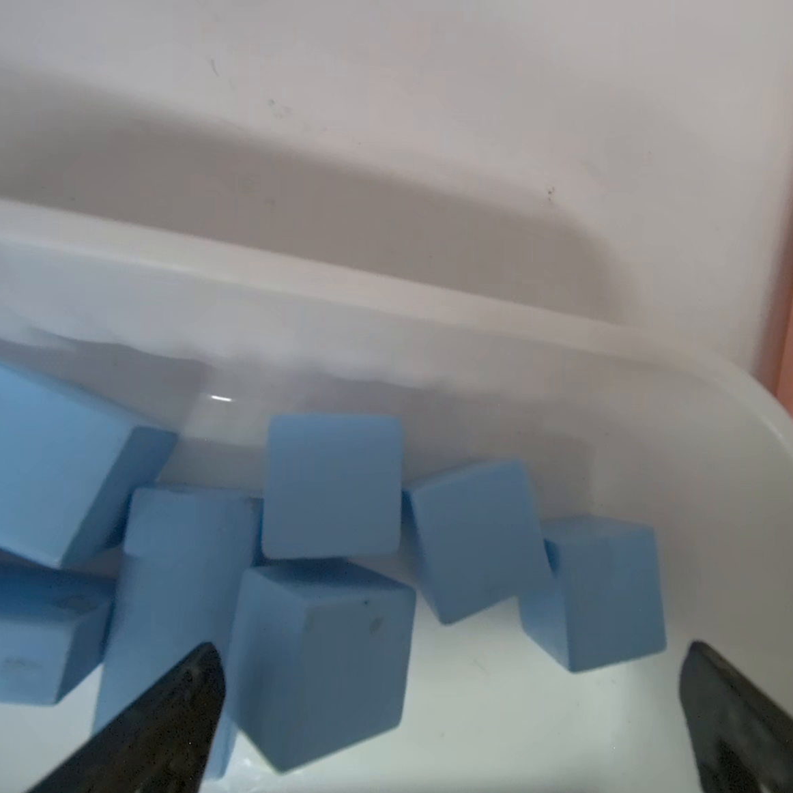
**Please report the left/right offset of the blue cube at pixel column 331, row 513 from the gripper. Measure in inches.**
left by 1.1

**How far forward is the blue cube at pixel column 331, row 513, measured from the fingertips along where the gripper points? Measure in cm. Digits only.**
2.0

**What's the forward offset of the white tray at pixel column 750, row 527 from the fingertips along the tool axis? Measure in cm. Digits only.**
2.2

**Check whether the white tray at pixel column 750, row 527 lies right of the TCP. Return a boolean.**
True

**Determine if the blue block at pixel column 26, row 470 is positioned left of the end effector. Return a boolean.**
True

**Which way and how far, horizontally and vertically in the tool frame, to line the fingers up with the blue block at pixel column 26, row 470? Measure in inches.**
left by 3.3, up by 1.5

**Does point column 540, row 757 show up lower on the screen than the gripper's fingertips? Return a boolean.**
True

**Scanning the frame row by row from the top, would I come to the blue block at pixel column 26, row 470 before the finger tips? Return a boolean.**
True

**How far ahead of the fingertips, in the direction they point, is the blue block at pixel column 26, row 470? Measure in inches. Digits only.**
0.4

